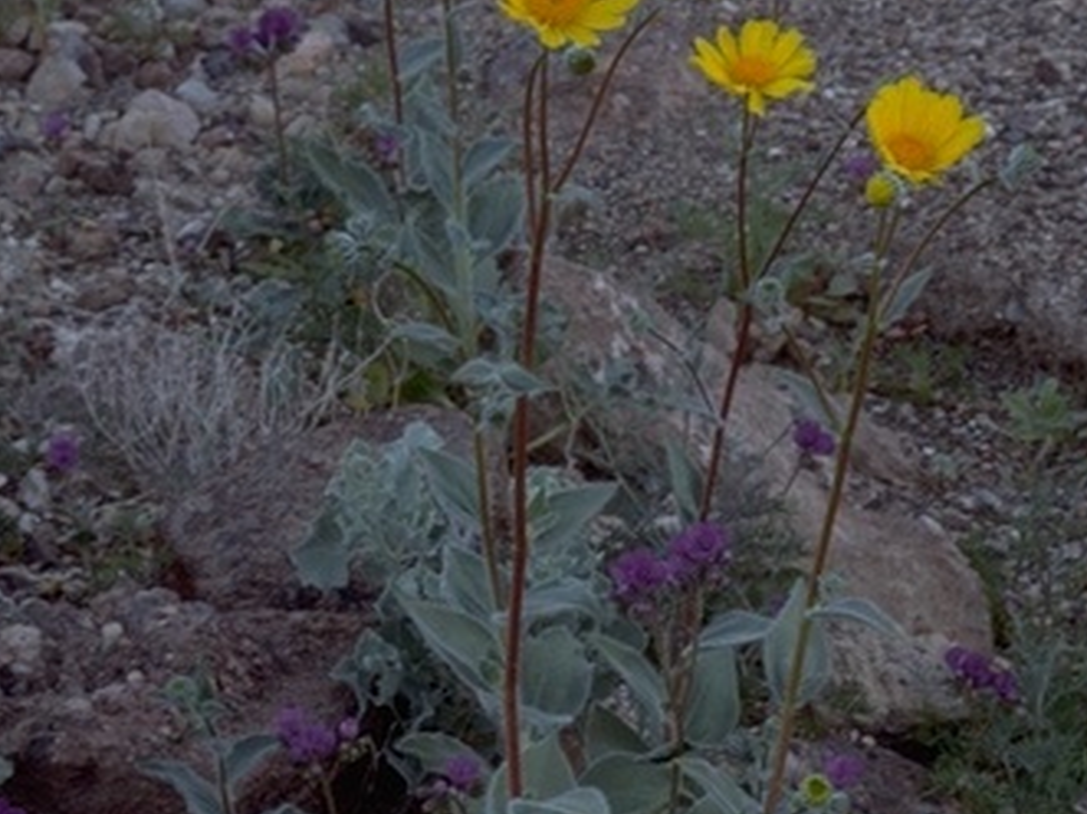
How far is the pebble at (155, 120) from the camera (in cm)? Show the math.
Opposite edges: (108, 132), (200, 128)
Real size ~ 17.5 cm
Size in pixels = sqrt((200 - 108)**2 + (132 - 128)**2) = 92 px
Focal length ~ 2890 px
Depth = focal length * real size / size in pixels = 2890 * 17.5 / 92 = 549.7 cm
